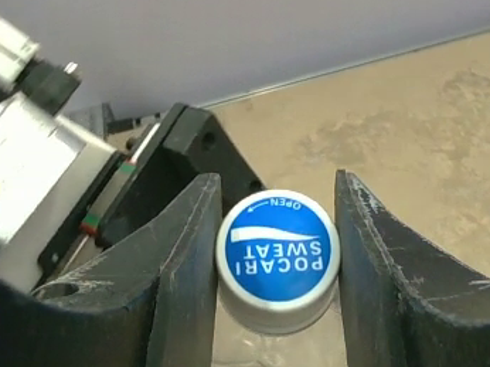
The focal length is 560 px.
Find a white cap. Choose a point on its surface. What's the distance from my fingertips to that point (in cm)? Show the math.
Where the fingertips would meet: at (279, 184), depth ≈ 14.9 cm
White cap: at (278, 240), depth ≈ 12.4 cm
Ahead = object depth − fingertip depth = 12.4 − 14.9 = -2.5 cm
Right of the fingertips ≈ 0.0 cm
Down from the fingertips ≈ 0.9 cm
Total distance = √(ahead² + right² + down²) = √((-2.5)² + 0.0² + 0.9²) = 2.7 cm
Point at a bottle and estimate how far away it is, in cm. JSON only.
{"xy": [299, 318], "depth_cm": 12.1}
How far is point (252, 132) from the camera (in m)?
0.755
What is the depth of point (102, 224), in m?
0.192
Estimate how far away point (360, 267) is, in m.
0.098
